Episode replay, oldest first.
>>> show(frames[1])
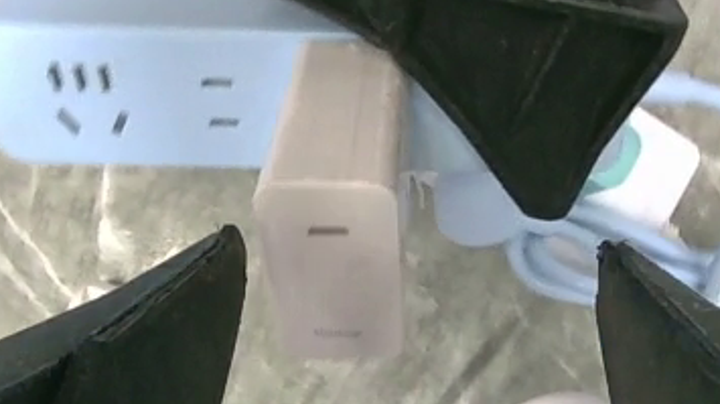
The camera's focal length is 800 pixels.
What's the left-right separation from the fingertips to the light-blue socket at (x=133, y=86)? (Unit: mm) left: 75 millimeters
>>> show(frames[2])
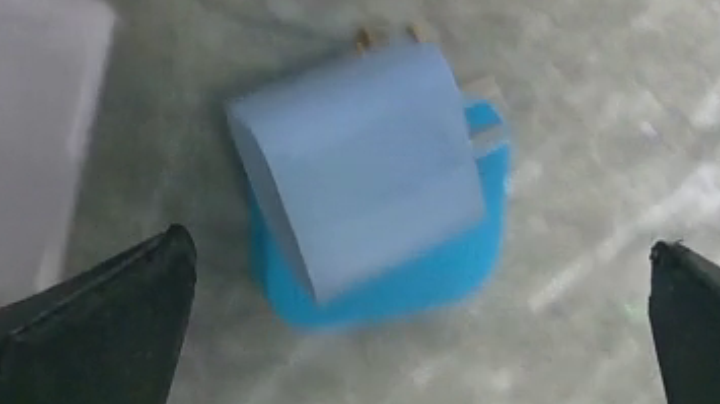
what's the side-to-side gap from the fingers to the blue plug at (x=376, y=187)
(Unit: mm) left: 9 millimeters
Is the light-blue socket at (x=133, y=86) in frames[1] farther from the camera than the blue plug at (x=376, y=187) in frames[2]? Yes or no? yes
